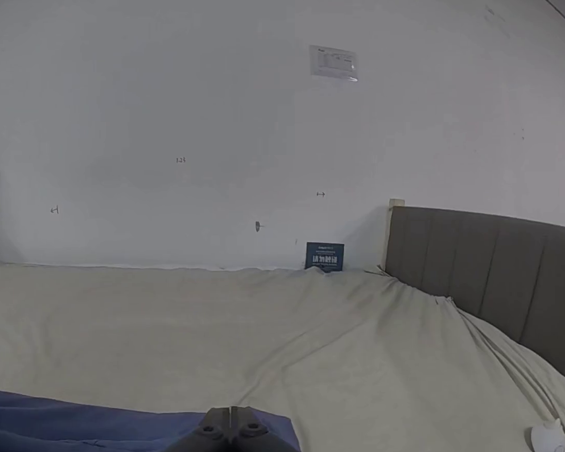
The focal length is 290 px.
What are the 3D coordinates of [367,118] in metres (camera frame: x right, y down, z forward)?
(0.416, -0.520, 1.342)

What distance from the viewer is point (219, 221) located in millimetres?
1267

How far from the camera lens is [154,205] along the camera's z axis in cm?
121.5

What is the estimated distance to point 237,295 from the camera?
81.3 cm

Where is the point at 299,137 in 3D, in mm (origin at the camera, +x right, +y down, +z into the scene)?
(83, -396, 1297)

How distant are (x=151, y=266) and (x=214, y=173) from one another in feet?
1.667

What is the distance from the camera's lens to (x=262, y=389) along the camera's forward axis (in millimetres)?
397

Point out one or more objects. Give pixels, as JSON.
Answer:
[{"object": "grey headboard", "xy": [527, 298]}]

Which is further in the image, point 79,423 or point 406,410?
point 406,410

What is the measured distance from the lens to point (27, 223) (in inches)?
43.65

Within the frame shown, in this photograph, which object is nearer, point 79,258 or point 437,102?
point 79,258

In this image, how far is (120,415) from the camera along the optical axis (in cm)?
25.6

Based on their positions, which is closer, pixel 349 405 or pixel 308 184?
pixel 349 405

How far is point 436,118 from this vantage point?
1.403 m

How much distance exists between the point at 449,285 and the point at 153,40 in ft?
5.113

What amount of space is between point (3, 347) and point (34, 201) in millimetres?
1090

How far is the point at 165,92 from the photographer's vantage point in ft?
3.894

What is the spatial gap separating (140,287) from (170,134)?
28.49 inches
